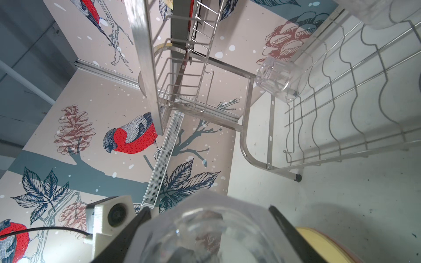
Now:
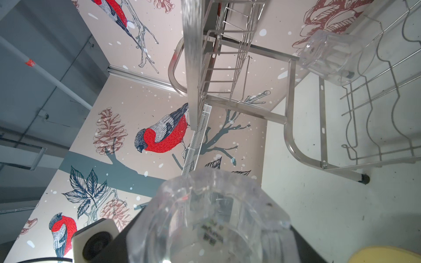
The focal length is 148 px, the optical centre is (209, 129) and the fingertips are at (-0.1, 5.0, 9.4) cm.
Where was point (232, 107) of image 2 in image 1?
[198, 115]
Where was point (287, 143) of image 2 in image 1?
[242, 148]
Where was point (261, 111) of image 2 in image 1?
[222, 120]
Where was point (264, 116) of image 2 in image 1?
[225, 125]
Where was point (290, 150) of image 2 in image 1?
[244, 155]
